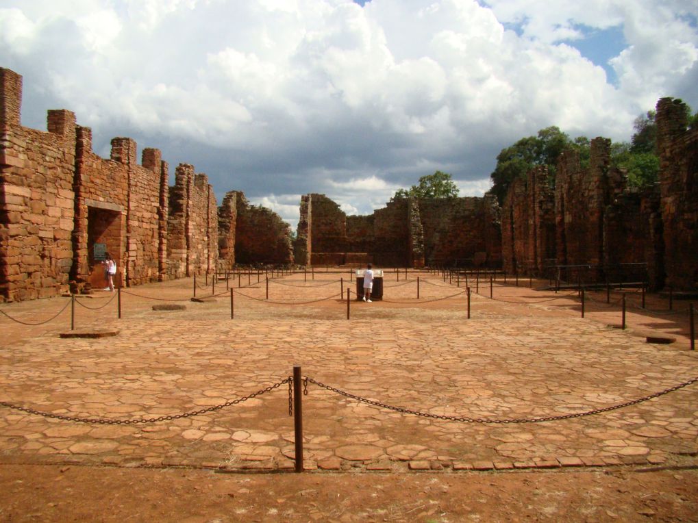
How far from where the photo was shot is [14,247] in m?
14.8

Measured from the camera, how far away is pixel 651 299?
630 inches

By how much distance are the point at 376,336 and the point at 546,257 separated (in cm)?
1857

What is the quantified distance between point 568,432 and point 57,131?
1800 centimetres

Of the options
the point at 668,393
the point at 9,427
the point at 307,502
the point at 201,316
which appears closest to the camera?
the point at 307,502

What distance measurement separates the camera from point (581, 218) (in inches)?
902

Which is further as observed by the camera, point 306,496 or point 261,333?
point 261,333

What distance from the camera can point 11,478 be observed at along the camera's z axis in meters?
3.94

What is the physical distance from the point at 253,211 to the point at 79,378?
3132cm

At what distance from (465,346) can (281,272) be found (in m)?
23.2

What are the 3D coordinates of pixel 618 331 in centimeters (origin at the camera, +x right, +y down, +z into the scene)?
(522, 136, 1011)

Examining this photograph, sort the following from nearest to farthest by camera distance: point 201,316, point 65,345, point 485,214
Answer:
point 65,345, point 201,316, point 485,214

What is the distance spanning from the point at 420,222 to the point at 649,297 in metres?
23.3

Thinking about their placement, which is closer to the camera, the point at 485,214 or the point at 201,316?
the point at 201,316

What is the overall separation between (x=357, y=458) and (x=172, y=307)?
35.3 ft

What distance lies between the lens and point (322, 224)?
41.3 metres

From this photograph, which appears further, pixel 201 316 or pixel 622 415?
pixel 201 316

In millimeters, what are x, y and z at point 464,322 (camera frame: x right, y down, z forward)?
(2575, 1349, 11592)

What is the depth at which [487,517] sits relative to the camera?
3396 millimetres

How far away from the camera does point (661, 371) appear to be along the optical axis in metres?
6.96

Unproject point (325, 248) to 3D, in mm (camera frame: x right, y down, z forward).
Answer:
(-1846, -1056, 41283)

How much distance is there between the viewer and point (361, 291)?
16.4 m

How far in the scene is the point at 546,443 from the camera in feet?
15.1
